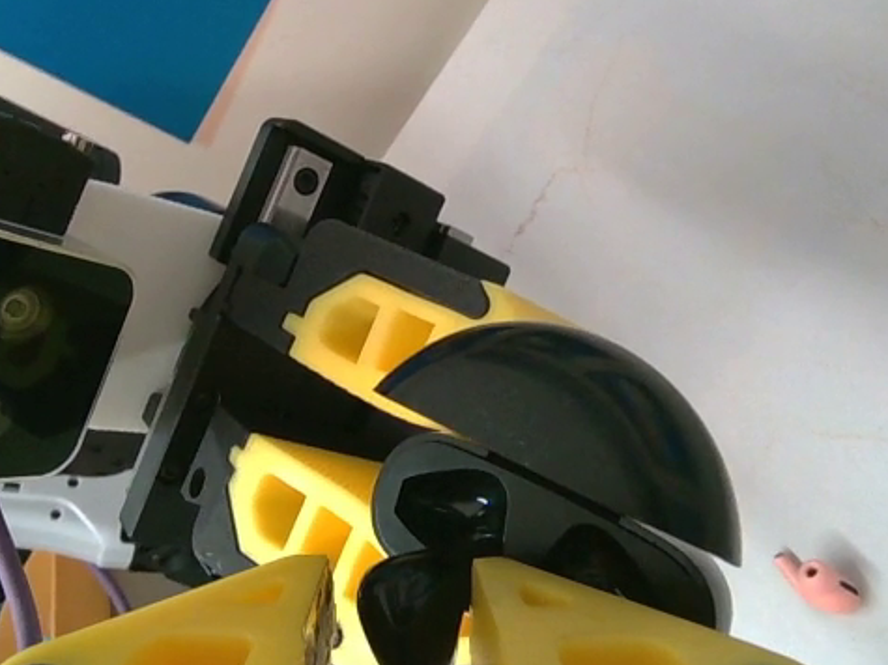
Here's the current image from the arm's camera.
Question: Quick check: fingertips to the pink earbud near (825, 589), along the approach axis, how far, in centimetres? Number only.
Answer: 12.4

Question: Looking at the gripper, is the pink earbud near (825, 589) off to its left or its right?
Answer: right

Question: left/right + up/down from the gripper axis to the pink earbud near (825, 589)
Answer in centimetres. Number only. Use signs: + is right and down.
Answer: (15.3, 12.9)

